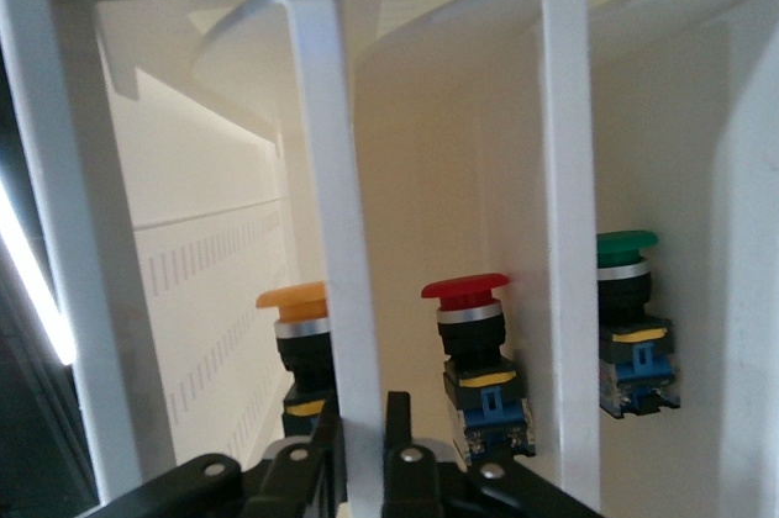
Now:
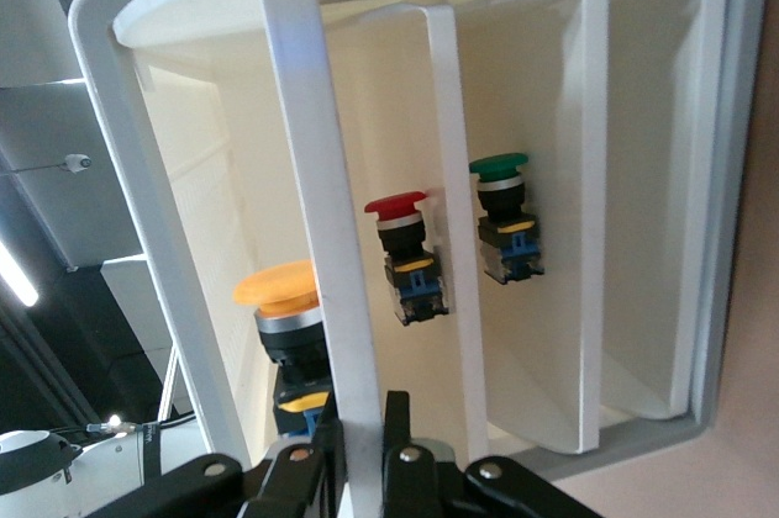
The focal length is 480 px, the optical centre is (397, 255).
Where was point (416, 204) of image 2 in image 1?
[494, 291]
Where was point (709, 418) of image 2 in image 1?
out of view
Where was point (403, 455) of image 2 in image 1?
on the gripper
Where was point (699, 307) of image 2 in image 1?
out of view
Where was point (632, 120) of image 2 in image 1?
out of view
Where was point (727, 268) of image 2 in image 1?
out of view
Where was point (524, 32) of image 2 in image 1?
[664, 64]
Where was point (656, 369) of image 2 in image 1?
out of view
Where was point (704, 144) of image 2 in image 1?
out of view
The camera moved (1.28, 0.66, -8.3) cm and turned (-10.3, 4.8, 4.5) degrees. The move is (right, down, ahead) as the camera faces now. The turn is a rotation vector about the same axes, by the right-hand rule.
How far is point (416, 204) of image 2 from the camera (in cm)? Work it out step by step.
In image 1: (494, 291)
Lens distortion: small
Without the rotation = (494, 291) rotated by (10.3, -4.8, -4.5) degrees = (452, 198)
Disparity in x = 452 - 416 = 36 px
Pixels from centre = 452 - 397 = 55 px
Depth = (focal length × move right - pixels from centre × move ahead) / disparity = (480 × 1.28 - 55 × (-8.3)) / 36 = (614.4 - (-456.5)) / 36 = 1070.9 / 36 = 29.7 cm
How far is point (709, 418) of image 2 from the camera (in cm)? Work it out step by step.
In image 1: out of view, so can't triangulate
Depth ≈ 29.5 cm
